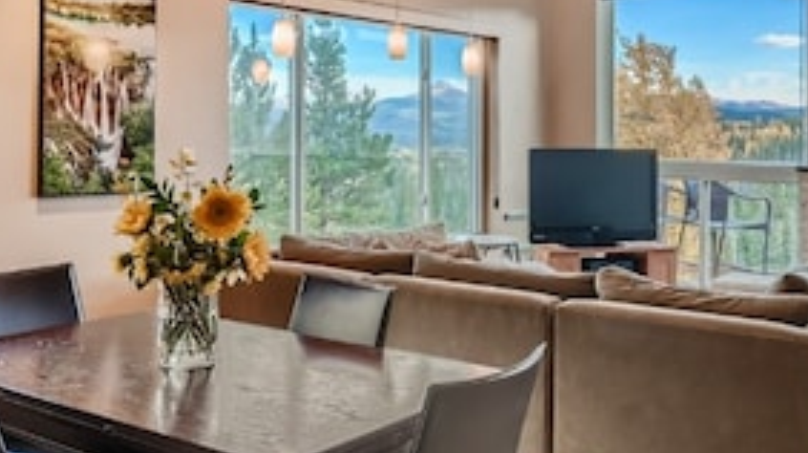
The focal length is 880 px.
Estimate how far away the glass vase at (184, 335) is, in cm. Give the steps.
Endpoints: (184, 288), (184, 372)
Physical size ~ 22.6 cm
Size in the image = 372 - 288 = 84 px
Distance from the camera = focal length * physical size / size in the image = 880 * 22.6 / 84 = 236.8 cm
